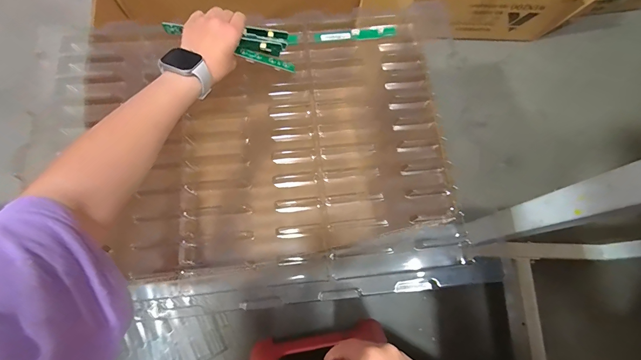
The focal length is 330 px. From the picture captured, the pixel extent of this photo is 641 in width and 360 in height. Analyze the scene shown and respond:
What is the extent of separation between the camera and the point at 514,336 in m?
0.91

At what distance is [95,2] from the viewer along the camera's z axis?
60.1 cm

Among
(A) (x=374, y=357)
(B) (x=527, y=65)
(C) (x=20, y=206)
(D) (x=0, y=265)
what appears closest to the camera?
(D) (x=0, y=265)

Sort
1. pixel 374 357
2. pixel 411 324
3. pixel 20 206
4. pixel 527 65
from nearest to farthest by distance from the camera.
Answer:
pixel 20 206
pixel 374 357
pixel 411 324
pixel 527 65

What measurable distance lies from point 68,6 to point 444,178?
1.47m

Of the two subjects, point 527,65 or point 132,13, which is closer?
point 132,13

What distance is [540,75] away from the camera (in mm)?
1073

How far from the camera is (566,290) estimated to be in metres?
1.10

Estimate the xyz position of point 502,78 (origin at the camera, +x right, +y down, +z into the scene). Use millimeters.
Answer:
(637, -356, 1160)

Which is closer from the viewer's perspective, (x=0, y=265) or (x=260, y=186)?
(x=0, y=265)

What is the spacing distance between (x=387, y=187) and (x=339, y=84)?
18.9 cm

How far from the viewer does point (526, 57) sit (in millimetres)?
1098

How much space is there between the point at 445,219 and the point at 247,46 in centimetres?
38.9

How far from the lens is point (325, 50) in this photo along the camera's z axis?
21.66 inches

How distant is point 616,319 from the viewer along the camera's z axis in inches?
38.69

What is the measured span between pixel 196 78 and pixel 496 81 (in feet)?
3.63

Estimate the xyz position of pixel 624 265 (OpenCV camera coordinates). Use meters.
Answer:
(0.917, 0.259, 1.000)

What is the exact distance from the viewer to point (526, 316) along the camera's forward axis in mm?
870

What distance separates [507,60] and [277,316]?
1.13 metres

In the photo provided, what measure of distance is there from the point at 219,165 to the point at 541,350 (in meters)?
0.90

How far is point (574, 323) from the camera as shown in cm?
105.9

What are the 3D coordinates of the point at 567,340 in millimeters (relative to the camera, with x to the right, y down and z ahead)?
(790, 513, 1061)

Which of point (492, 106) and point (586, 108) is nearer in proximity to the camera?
point (586, 108)
